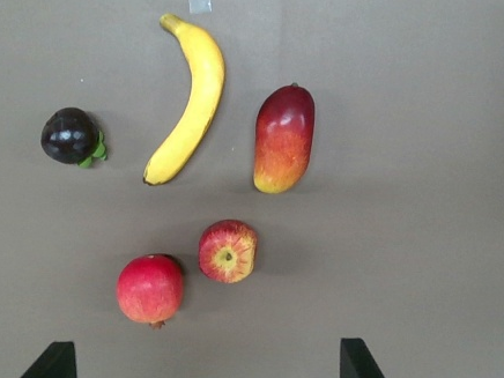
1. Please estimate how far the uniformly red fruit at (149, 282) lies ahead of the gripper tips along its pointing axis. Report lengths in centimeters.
33.1 centimeters ahead.
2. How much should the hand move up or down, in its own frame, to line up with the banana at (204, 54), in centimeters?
It's 16.9 centimeters up.
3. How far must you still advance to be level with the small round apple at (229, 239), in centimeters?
33.2 centimeters more.
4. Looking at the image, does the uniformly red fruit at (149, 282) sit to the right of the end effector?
Nope.
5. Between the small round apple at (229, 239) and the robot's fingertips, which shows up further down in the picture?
In the picture, the robot's fingertips appear further down.
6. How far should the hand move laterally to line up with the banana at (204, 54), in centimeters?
About 2.8 centimeters to the left.
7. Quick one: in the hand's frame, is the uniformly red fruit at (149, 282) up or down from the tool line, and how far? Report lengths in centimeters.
Go 8.1 centimeters down.
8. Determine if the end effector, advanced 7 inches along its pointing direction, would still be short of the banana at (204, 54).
Yep.
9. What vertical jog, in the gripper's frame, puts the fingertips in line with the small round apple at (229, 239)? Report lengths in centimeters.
Move the gripper 3.3 centimeters down.
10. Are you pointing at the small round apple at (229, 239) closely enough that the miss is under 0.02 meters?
Nope.
